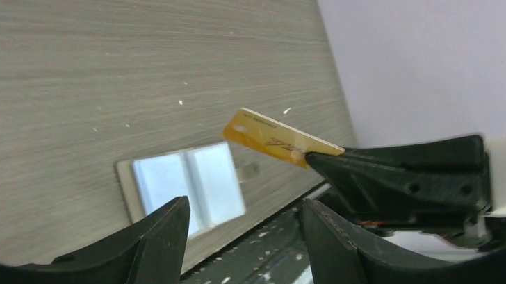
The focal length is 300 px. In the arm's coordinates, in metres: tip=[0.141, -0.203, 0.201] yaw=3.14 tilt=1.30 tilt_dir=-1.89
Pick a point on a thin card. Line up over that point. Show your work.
Thin card: at (272, 138)
Going straight down, the gripper lands at: (92, 227)
Error right in the image: about 0.057 m
Error up in the image: about 0.060 m
Image right, in the arm's axes = (cos(yaw), sin(yaw)) = (cos(3.14), sin(3.14)) = (-1.000, 0.002)
Image up, in the arm's axes = (-sin(yaw), cos(yaw)) = (-0.002, -1.000)
Move = error right * image right + error up * image up = 0.057 * (-1.000, 0.002) + 0.060 * (-0.002, -1.000) = (-0.057, -0.060) m
New position = tip + move = (0.141, -0.203) + (-0.057, -0.060) = (0.084, -0.263) m
Length of the move = sqrt((-0.057)^2 + (-0.060)^2) = 0.083 m
Lined up to begin with (within 0.02 m)? 0.083 >= 0.02, so no
